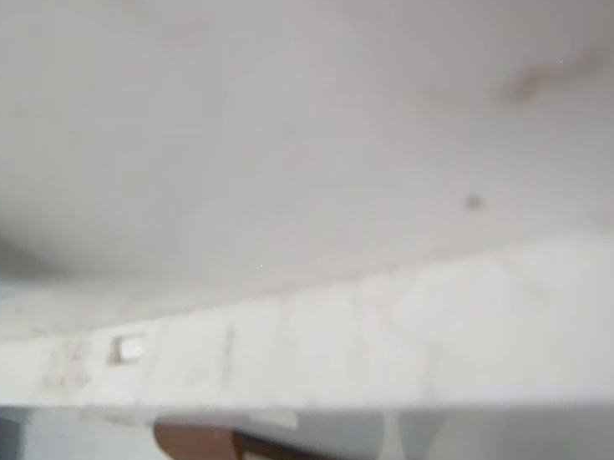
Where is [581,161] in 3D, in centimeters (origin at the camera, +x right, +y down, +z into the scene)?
(1.9, -0.4, 4.2)

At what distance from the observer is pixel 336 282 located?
0.056 m

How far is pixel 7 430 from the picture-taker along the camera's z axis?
26.7 cm

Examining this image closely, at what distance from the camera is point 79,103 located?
41 mm

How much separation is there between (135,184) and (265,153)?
0.012 metres

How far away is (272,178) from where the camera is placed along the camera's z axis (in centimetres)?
4.5

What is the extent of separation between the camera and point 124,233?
5.4 cm

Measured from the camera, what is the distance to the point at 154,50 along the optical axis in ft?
0.123

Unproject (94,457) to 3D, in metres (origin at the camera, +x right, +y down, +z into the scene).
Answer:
(-0.080, 0.080, 0.205)

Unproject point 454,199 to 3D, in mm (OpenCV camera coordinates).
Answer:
(11, -2, 45)

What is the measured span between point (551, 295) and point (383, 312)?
13 mm

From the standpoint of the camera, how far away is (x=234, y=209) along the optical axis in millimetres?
48

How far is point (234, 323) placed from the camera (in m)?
0.064

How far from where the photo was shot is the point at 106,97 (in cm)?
4.0

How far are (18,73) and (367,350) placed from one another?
1.41 inches
